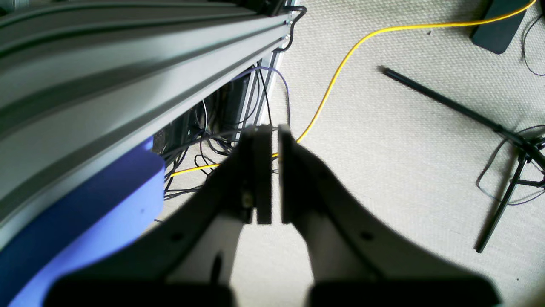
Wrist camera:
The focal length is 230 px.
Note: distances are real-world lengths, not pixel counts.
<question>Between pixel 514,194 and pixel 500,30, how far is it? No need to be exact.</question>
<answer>From pixel 500,30 to pixel 514,194 it is 0.48 metres.</answer>
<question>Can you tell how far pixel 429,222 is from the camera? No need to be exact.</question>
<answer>The distance from the camera to pixel 429,222 comes out to 0.78 metres.</answer>
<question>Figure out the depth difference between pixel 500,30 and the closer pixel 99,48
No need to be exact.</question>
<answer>The front-to-back separation from pixel 99,48 back to pixel 500,30 is 0.35 metres.</answer>
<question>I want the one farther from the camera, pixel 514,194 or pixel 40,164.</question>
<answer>Of pixel 514,194 and pixel 40,164, the more distant from the viewpoint is pixel 514,194.</answer>
